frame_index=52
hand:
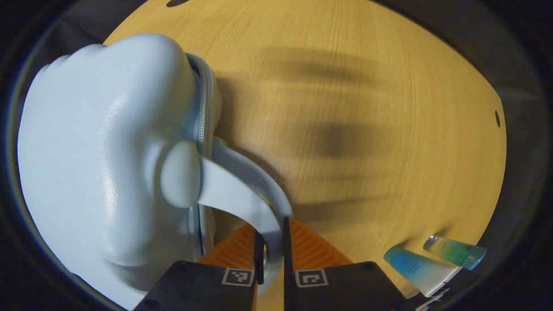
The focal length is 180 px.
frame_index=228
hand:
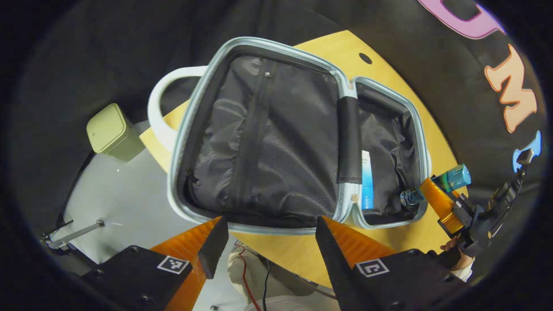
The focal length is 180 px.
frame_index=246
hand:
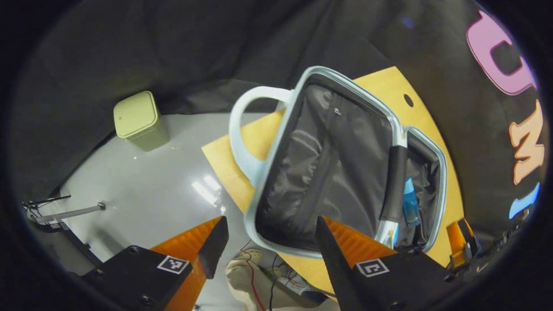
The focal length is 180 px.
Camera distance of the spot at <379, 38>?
Roughly 47.1 centimetres.
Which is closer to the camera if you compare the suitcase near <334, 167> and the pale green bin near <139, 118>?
The suitcase.
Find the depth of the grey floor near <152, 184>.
Roughly 72.9 centimetres.
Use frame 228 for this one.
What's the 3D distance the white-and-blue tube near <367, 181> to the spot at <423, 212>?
Roughly 16.4 centimetres.
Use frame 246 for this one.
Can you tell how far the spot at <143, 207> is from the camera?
Roughly 68.6 centimetres.
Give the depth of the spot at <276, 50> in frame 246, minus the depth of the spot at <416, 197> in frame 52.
45.3 centimetres.
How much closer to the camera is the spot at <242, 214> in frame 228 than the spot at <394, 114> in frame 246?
9.4 centimetres.
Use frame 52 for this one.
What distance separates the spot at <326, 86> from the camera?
Roughly 19.0 centimetres.
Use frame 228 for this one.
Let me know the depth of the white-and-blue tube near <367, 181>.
Roughly 28.8 centimetres.
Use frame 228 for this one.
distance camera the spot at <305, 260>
Roughly 22.7 centimetres.
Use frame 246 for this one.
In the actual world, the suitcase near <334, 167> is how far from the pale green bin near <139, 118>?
Roughly 68.6 centimetres.
